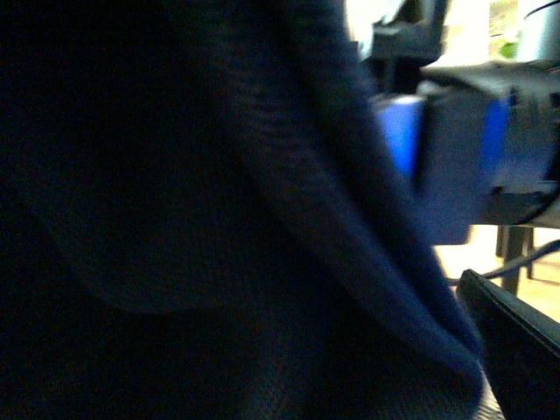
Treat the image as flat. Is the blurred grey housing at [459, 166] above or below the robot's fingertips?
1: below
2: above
2
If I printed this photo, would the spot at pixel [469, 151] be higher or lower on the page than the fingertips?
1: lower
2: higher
2
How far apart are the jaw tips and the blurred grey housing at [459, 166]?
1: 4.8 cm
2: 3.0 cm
1
